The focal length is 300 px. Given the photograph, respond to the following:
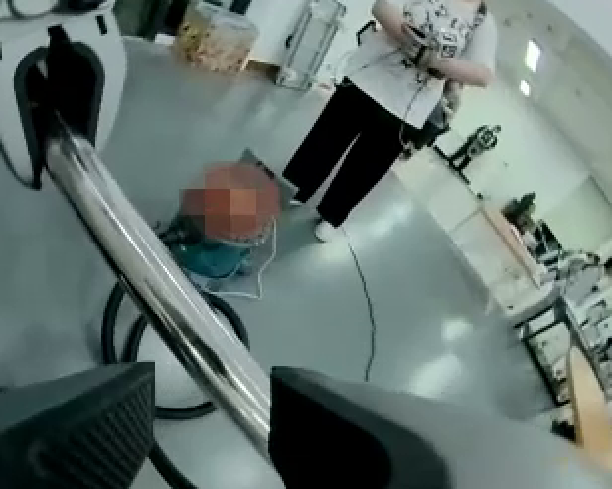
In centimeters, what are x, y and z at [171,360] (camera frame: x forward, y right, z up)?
(90.8, -42.7, -40.1)

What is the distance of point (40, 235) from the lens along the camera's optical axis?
31.54 inches

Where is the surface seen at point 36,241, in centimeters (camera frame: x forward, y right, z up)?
(78.2, -93.1, -0.5)

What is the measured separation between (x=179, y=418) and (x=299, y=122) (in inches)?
103.89

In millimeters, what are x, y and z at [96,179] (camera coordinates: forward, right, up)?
(148, -123, 39)

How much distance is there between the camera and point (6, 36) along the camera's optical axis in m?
0.08

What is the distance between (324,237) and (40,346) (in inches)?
58.94

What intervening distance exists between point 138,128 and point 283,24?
2.26m

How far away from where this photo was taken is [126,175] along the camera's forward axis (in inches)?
47.35

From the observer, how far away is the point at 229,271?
1.11 metres

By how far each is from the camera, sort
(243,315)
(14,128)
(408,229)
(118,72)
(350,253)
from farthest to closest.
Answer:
(408,229) > (350,253) > (243,315) > (118,72) > (14,128)

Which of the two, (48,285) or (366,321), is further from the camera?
(366,321)

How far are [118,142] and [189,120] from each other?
0.60 metres

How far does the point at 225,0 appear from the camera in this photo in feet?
8.03

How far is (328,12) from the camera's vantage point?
9.465 feet

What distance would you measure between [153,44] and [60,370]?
9.138ft

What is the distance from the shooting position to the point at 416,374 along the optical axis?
166.8 cm

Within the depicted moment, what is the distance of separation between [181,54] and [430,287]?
288.7cm

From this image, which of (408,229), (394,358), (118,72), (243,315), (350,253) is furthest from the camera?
(408,229)

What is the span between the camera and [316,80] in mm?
3664

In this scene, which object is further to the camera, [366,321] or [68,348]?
[366,321]

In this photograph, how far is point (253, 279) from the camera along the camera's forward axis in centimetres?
132.4

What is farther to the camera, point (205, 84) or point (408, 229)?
point (408, 229)
